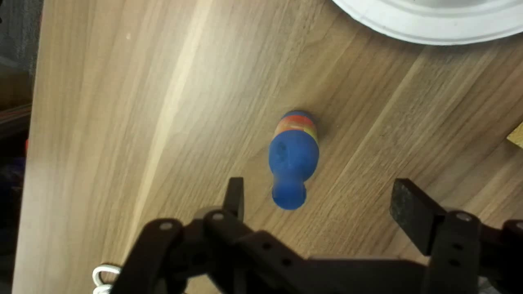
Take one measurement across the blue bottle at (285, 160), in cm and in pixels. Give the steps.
Actual size ≈ 3.1 cm
Endpoints: (268, 160), (318, 160)
Size in the image = 318 - 268 = 50 px
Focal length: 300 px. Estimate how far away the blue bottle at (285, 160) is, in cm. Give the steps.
Depth = focal length × actual size / size in the image = 300 × 3.1 / 50 = 18.6 cm
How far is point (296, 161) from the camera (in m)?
0.172
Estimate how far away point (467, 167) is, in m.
0.242
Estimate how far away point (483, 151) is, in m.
0.235
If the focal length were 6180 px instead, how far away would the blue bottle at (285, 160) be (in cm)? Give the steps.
Depth = focal length × actual size / size in the image = 6180 × 3.1 / 50 = 383.2 cm
